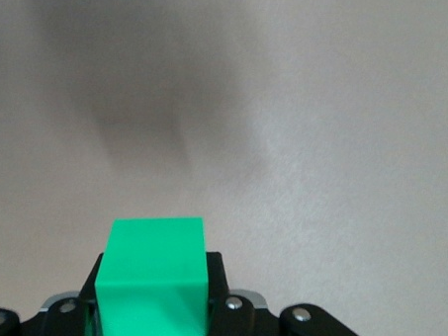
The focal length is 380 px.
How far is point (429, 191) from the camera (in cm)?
23.4
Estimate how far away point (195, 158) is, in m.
0.246
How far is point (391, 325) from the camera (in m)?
0.247
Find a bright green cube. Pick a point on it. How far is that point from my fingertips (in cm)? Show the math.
Where the fingertips would meet: pixel (160, 272), depth: about 16.4 cm
Bright green cube: pixel (150, 284), depth: about 11.2 cm
Ahead = object depth - fingertip depth = 11.2 - 16.4 = -5.2 cm
Right of the fingertips: about 0.1 cm
Down from the fingertips: about -1.5 cm
Distance = sqrt(ahead^2 + right^2 + down^2) = sqrt((-5.2)^2 + 0.1^2 + (-1.5)^2) = 5.4 cm
